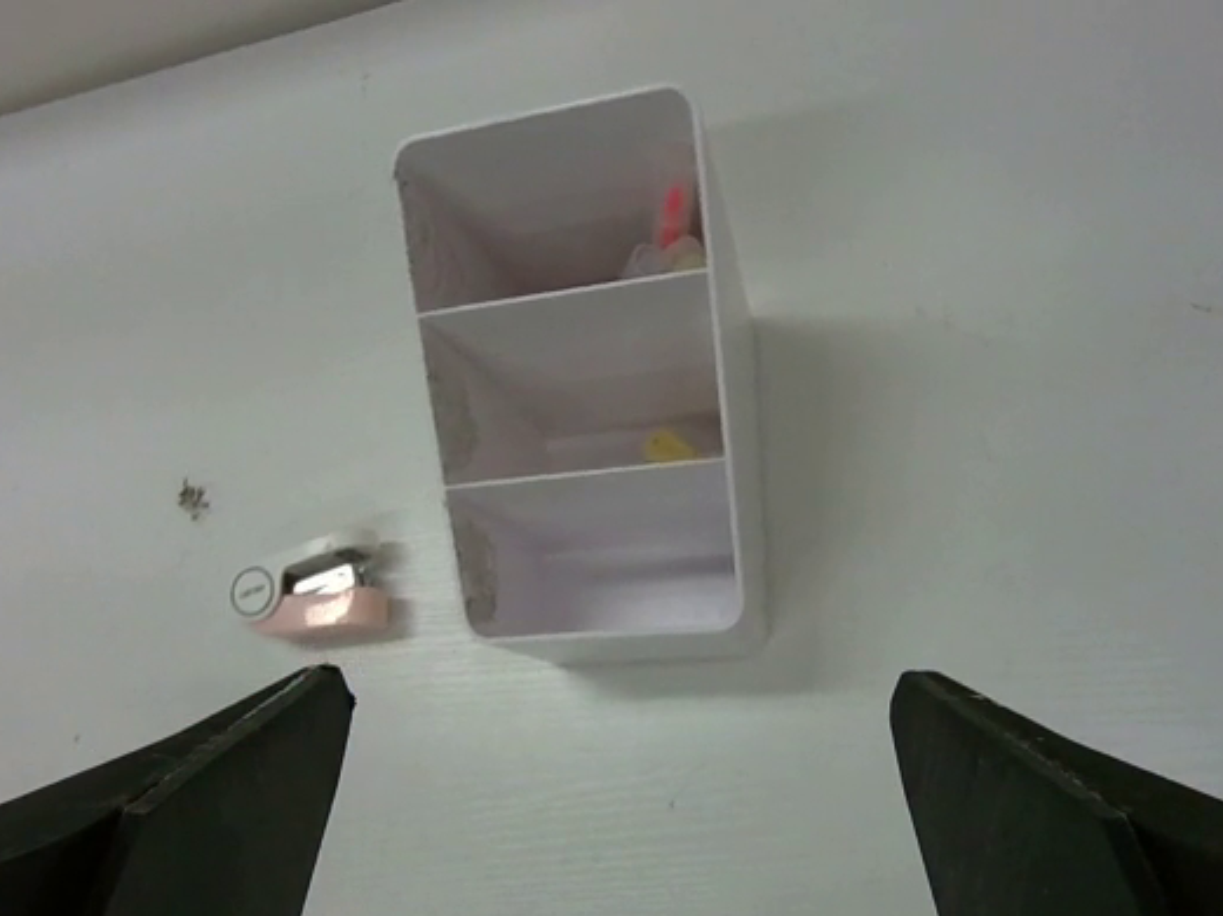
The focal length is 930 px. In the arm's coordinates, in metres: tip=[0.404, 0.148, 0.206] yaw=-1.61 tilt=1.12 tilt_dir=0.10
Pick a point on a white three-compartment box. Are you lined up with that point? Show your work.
White three-compartment box: pixel (599, 553)
Going straight down, the gripper lands at: (772, 750)
Gap right in the image ~ -0.064 m
Gap up in the image ~ 0.078 m
Image right, in the arm's axes = (cos(yaw), sin(yaw)) = (cos(-1.61), sin(-1.61)) = (-0.039, -0.999)
Image up, in the arm's axes = (-sin(yaw), cos(yaw)) = (0.999, -0.039)
Move = gap right * image right + gap up * image up = -0.064 * (-0.039, -0.999) + 0.078 * (0.999, -0.039) = (0.080, 0.061) m
Goal = tip + move = (0.404, 0.148) + (0.080, 0.061) = (0.484, 0.209) m
Length of the move = sqrt(0.080**2 + 0.061**2) = 0.101 m
Lined up (within 0.02 m)? 0.101 >= 0.02, so no
